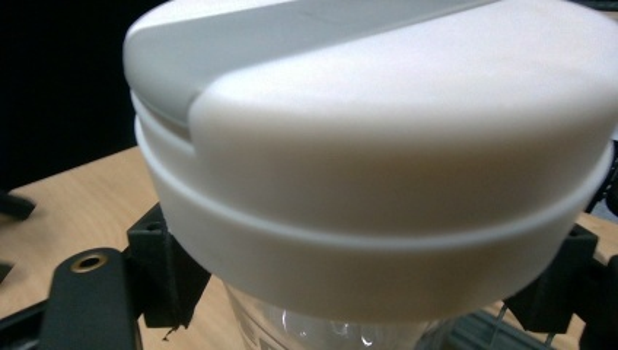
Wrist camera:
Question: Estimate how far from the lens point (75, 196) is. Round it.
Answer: roughly 38 cm

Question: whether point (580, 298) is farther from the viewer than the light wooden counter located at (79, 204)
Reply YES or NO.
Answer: NO

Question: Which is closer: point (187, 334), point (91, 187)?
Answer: point (187, 334)

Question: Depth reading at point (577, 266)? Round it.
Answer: roughly 7 cm

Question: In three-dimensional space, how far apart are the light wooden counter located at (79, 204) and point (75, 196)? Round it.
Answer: roughly 2 cm

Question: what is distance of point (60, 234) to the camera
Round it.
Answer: roughly 33 cm

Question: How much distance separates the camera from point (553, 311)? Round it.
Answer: roughly 7 cm

